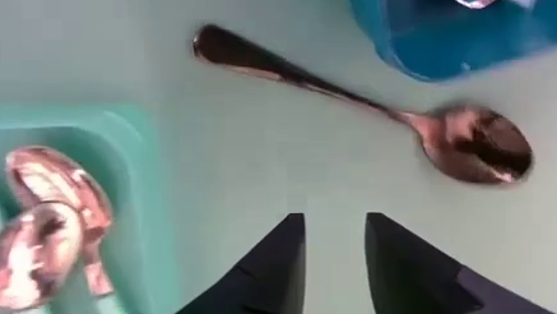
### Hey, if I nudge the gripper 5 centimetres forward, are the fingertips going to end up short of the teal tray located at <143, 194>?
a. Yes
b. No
a.

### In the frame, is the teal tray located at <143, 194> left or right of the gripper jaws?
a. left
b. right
a.

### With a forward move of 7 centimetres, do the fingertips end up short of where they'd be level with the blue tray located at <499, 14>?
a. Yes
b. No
a.

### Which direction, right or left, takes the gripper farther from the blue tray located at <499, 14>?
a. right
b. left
b.

